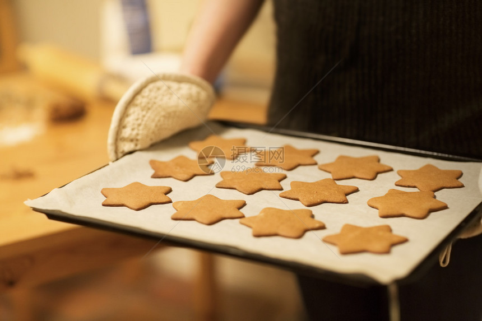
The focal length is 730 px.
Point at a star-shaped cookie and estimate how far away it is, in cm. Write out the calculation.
Location: (282, 223)
Edges: (239, 222), (323, 223)
Apparent size = sqrt((323 - 239)^2 + (223 - 222)^2) = 84 px
Real size: about 9.2 cm
Depth = focal length * real size / apparent size = 730 * 9.2 / 84 = 80.0 cm
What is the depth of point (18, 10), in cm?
231.9
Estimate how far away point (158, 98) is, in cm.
95.0
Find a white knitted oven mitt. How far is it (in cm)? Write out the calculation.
Location: (157, 111)
Edges: (107, 139), (209, 83)
Apparent size = sqrt((209 - 107)^2 + (139 - 83)^2) = 116 px
Real size: about 15.0 cm
Depth = focal length * real size / apparent size = 730 * 15.0 / 116 = 94.4 cm
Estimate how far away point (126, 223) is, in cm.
80.4
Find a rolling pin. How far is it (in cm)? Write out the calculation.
Location: (71, 73)
Edges: (17, 50), (123, 94)
Apparent size = sqrt((123 - 17)^2 + (94 - 50)^2) = 115 px
Real size: about 27.7 cm
Depth = focal length * real size / apparent size = 730 * 27.7 / 115 = 175.8 cm
